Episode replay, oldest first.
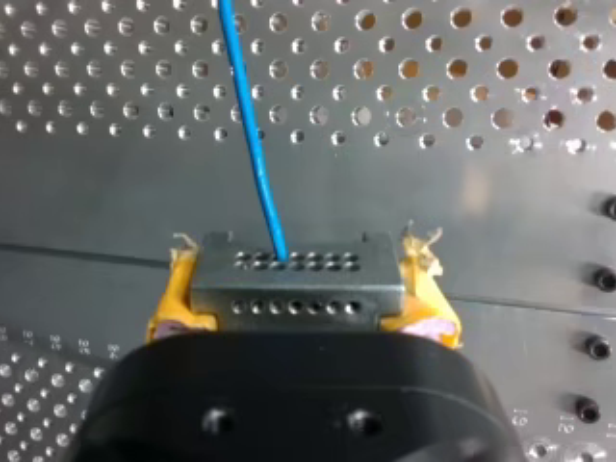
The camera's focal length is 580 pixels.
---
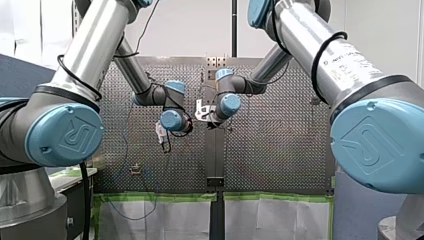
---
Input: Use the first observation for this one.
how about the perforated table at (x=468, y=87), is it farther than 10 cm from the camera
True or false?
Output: True
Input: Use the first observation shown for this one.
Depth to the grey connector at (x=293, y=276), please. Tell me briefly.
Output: The grey connector at (x=293, y=276) sits 12.0 cm from the camera.
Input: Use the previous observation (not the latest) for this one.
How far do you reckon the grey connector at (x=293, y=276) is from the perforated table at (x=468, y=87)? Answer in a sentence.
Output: As the crow flies, the grey connector at (x=293, y=276) to the perforated table at (x=468, y=87) is 16.5 cm.
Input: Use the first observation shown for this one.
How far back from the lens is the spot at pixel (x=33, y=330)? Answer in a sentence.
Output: The range from the camera to the spot at pixel (x=33, y=330) is 35.0 cm.
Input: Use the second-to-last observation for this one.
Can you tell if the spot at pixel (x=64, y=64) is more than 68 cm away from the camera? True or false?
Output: False
